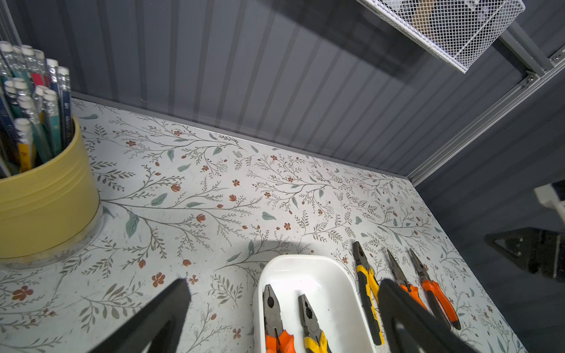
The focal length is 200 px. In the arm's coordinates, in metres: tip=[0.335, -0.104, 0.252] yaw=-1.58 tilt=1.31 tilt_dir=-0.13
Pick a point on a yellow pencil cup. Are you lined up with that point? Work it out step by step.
Yellow pencil cup: pixel (50, 200)
Where the gripper would land if lowered vertically: below the picture
Gap right in the picture ≈ -0.179 m
Gap up in the picture ≈ 0.082 m
Picture right, in the arm's axes = (cos(yaw), sin(yaw)) = (cos(-1.58), sin(-1.58)) = (-0.009, -1.000)
Picture up, in the arm's axes = (-sin(yaw), cos(yaw)) = (1.000, -0.009)
Move = gap right · picture right + gap up · picture up = -0.179 · (-0.009, -1.000) + 0.082 · (1.000, -0.009) = (0.084, 0.178) m
Target = tip + move = (0.335, -0.104) + (0.084, 0.178) = (0.419, 0.074) m
Length of the move = √(0.084² + 0.178²) = 0.197 m
Lined up (within 0.02 m)? 0.197 ≥ 0.02, so no
